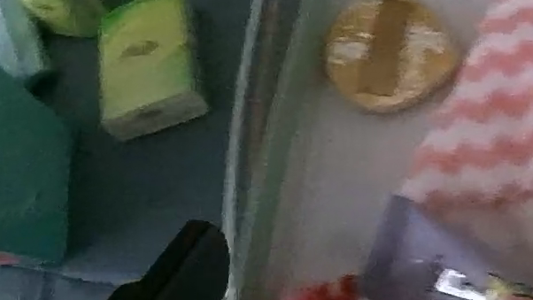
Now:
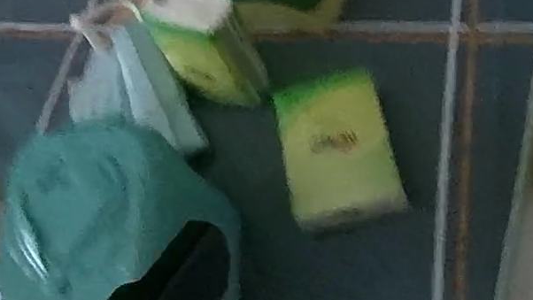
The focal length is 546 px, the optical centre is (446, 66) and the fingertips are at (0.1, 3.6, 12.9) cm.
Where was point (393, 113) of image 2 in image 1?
[207, 27]
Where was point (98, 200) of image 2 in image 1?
out of view
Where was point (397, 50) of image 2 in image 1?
out of view
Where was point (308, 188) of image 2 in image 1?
[114, 92]
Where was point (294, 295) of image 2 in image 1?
[108, 199]
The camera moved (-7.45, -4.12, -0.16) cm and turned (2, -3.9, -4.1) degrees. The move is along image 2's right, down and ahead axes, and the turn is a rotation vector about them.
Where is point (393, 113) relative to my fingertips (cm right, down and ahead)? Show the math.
Same point in image 1: (207, 27)
Lens distortion: too large to triangulate
Depth ≈ 25.8 cm
Right of the camera = (x - centre x) * depth / focal length = (393 - 446) * 25.8 / 546 = -2.5 cm
Down from the camera = (y - centre y) * depth / focal length = (113 - 66) * 25.8 / 546 = 2.2 cm
Offset = (right, down, depth) - fingertips = (-2.5, 2.2, 25.8) - (0.1, 3.6, 12.9) = (-2.6, -1.4, 12.9) cm
Between the fingers? no
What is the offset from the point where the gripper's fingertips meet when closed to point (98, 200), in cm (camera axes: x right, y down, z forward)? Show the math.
Same point in image 1: out of view, so can't triangulate
Depth ≈ 14.8 cm
Right of the camera ≈ -11.3 cm
Down from the camera ≈ 4.4 cm
Offset = (right, down, depth) - fingertips = (-11.3, 4.4, 14.8) - (0.1, 3.6, 12.9) = (-11.4, 0.8, 1.9) cm
Between the fingers? no
